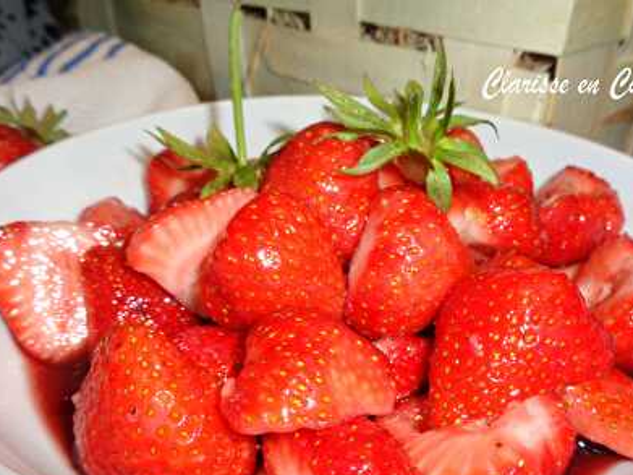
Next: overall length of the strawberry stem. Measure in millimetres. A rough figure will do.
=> 37 mm
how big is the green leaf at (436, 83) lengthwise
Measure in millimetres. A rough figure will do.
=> 18 mm
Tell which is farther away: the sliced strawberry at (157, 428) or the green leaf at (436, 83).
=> the green leaf
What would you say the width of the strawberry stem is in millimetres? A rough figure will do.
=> 3 mm
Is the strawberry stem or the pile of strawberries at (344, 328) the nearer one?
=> the pile of strawberries
